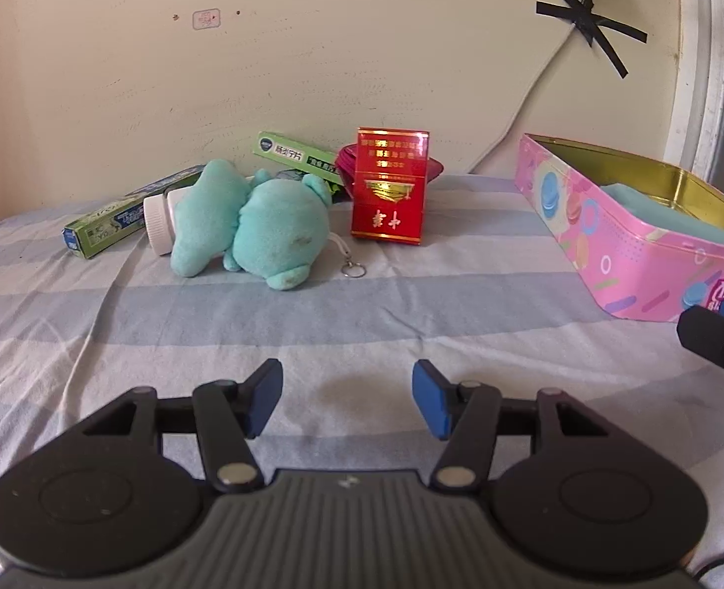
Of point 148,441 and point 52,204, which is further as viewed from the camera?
point 52,204

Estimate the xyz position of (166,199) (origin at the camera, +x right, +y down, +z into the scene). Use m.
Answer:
(-0.157, -0.076, 0.261)

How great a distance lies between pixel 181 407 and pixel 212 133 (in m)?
0.408

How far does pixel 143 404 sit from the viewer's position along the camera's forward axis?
81 mm

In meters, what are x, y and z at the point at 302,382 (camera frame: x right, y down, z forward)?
(-0.029, 0.044, 0.181)

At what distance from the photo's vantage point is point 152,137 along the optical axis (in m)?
0.386

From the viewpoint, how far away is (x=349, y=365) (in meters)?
0.190

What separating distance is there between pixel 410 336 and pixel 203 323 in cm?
12.5

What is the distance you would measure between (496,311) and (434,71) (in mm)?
324

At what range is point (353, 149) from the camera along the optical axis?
1.005 ft

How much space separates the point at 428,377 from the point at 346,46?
394 mm

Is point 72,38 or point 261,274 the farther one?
point 72,38

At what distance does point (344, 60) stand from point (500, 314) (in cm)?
33.7

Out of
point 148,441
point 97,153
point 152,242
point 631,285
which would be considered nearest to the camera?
point 148,441

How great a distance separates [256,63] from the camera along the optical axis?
0.357 m

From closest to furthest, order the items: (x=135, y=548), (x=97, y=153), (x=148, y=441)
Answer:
1. (x=135, y=548)
2. (x=148, y=441)
3. (x=97, y=153)

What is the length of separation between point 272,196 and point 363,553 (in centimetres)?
22.0

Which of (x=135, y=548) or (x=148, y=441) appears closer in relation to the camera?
(x=135, y=548)

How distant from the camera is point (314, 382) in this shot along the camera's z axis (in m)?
0.181

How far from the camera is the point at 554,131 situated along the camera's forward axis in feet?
1.462

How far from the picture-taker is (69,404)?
149 mm

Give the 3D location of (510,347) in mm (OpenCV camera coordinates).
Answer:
(85, 31, 200)

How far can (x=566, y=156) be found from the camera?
426 mm
